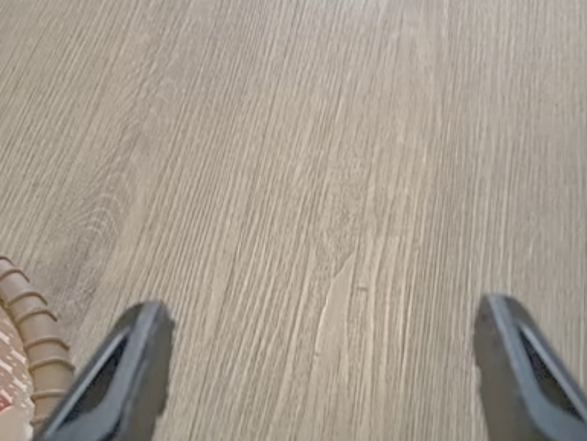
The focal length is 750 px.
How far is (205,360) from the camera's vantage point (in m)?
0.354

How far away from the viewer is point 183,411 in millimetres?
343

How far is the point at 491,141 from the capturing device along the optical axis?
400 millimetres

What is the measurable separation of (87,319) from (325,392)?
0.395 ft

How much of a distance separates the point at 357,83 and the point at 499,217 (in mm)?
114

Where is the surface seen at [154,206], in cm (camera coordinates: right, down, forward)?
(-7.2, -0.6, 39.8)

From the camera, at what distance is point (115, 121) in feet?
1.412

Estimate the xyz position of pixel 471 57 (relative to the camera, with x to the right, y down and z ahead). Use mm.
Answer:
(103, -93, 430)

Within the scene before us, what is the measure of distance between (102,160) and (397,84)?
0.169m

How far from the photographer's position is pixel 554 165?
15.32 inches

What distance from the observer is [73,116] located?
17.10 inches

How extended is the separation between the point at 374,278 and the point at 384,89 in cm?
11.8

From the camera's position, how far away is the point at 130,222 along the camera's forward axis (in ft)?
1.299

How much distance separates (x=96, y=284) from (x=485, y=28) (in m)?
0.263

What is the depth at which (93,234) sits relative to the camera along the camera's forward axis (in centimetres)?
39.4

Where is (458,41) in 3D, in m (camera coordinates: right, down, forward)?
(0.096, -0.103, 0.437)

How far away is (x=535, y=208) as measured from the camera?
0.378m
